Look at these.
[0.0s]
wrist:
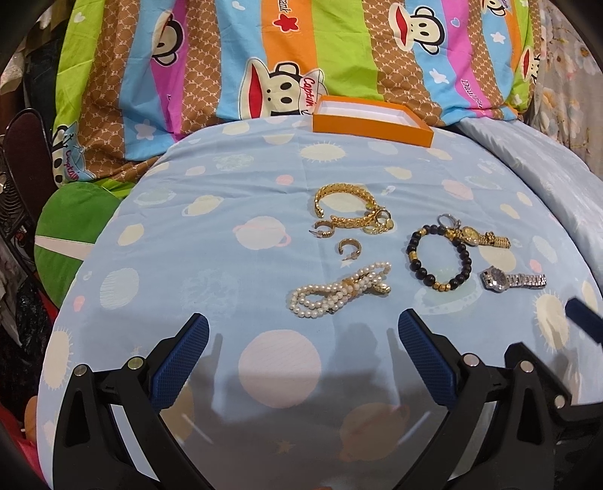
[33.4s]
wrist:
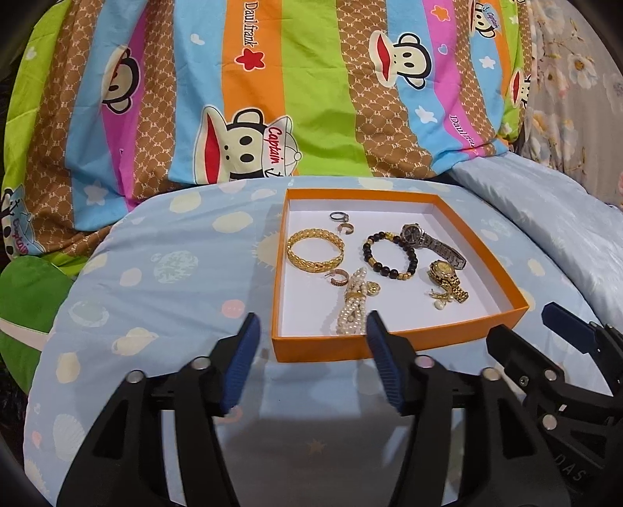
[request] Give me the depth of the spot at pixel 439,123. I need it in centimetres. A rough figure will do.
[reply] around 49 cm
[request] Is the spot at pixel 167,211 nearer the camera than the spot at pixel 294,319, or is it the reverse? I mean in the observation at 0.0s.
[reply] the spot at pixel 294,319
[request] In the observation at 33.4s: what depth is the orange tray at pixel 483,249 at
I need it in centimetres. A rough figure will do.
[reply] around 20 cm
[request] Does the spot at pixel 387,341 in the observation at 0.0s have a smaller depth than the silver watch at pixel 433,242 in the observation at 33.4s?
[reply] yes
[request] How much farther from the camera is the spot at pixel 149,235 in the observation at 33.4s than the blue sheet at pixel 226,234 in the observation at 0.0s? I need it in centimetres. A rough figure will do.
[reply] 6 cm
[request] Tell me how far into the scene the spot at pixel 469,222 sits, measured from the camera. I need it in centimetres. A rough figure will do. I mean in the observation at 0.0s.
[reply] around 19 cm
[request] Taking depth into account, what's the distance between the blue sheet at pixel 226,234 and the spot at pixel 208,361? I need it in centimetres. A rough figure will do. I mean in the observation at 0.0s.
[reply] around 11 cm
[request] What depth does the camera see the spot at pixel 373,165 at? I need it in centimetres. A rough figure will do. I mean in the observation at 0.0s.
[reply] around 27 cm
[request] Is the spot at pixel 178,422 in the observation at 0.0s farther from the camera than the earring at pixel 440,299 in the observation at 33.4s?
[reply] no
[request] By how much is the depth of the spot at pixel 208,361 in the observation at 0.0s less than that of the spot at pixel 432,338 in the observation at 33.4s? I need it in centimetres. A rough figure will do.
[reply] 2 cm
